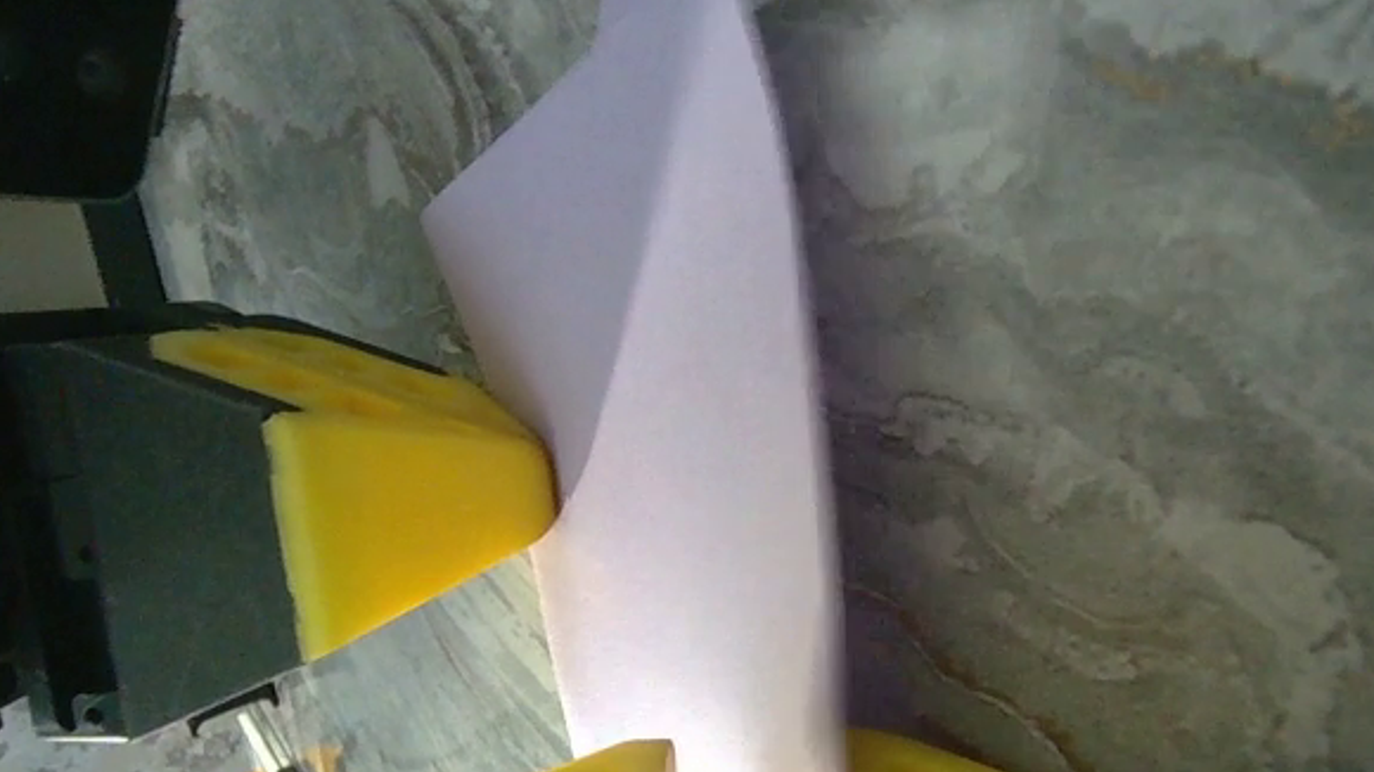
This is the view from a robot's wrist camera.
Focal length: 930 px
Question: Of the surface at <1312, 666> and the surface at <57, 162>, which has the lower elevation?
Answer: The surface at <1312, 666> is lower.

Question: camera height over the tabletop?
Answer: It's 6.2 cm up.

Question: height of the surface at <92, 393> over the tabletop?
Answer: Its height is 5.6 cm.

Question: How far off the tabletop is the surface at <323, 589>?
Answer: It's 3.9 cm up.

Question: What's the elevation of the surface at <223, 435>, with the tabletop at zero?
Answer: It's 4.5 cm up.

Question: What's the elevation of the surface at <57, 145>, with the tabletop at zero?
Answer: Its height is 5.0 cm.

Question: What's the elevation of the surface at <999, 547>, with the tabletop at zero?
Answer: It's 0.0 cm up.

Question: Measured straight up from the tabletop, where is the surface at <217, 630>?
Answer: Its height is 5.1 cm.

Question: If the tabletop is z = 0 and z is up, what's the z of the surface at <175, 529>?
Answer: Its height is 5.2 cm.

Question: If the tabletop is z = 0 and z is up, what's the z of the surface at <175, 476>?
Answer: Its height is 5.0 cm.

